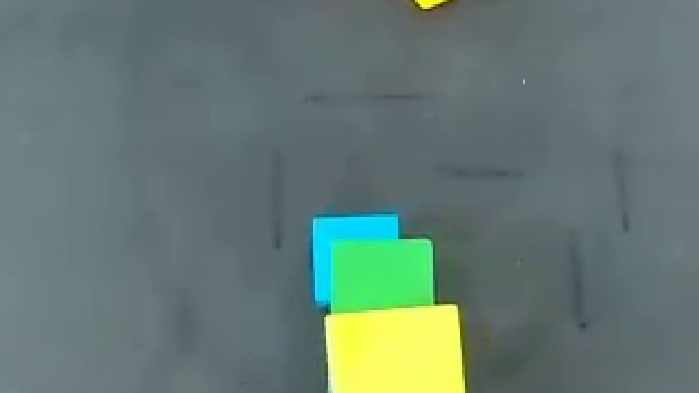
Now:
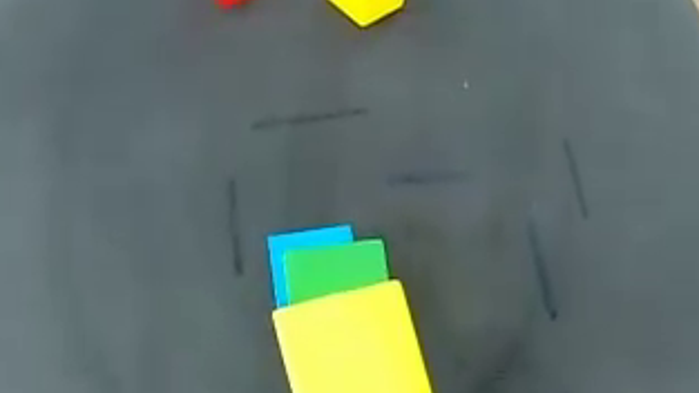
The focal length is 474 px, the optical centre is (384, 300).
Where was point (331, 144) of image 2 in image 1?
[384, 128]
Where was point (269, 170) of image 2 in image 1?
[318, 149]
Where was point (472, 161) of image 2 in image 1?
[523, 163]
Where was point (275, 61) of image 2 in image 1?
[333, 36]
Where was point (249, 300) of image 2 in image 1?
[285, 275]
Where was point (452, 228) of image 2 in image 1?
[496, 229]
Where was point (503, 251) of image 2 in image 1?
[543, 257]
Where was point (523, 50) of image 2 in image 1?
[585, 53]
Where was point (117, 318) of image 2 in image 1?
[149, 283]
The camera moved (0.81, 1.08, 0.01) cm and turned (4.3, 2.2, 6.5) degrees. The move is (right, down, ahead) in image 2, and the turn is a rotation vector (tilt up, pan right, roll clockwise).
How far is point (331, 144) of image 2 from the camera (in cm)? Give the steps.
Same point in image 1: (384, 128)
Lens distortion: too large to triangulate
Depth by eye: about 20.4 cm
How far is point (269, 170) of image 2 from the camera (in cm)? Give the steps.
Same point in image 1: (318, 149)
Lens distortion: too large to triangulate
Depth by eye: about 19.9 cm
